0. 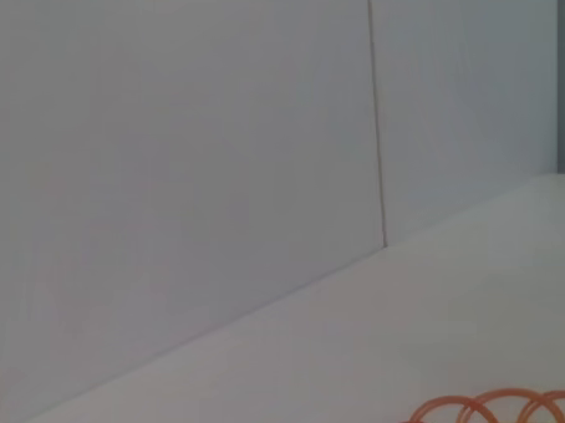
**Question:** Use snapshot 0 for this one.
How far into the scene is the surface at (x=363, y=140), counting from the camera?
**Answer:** 0.656 m.

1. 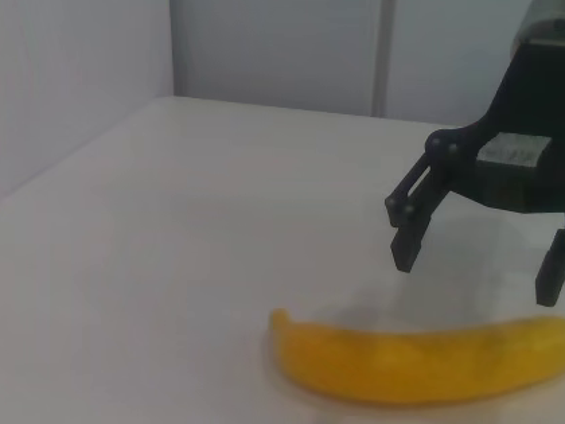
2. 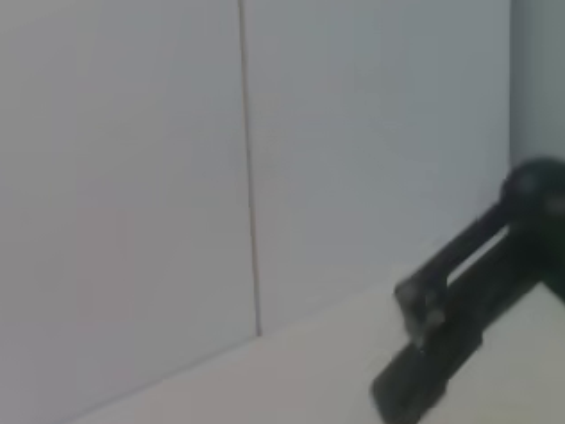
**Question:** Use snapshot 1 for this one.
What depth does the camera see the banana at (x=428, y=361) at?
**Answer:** 0.431 m.

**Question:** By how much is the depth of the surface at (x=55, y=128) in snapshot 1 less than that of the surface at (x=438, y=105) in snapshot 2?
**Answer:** 0.137 m.

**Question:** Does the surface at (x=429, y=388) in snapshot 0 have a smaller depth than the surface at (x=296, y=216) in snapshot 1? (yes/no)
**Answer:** Yes.

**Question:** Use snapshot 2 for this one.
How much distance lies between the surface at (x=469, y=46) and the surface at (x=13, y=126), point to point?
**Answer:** 0.454 m.

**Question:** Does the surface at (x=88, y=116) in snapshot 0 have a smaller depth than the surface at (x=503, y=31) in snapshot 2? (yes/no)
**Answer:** Yes.

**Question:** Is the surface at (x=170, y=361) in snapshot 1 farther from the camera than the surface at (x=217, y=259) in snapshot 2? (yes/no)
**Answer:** No.

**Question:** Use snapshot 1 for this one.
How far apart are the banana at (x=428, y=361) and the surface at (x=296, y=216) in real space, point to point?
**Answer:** 0.239 m.

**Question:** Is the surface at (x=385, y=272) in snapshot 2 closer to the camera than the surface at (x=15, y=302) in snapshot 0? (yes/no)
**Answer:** No.

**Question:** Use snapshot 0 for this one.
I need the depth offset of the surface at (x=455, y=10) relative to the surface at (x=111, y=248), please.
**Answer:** 0.233 m.

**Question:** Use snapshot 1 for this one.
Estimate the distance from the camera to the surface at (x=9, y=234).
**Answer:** 0.611 m.

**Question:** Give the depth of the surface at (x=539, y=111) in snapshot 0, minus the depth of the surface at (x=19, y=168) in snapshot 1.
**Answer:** 0.208 m.

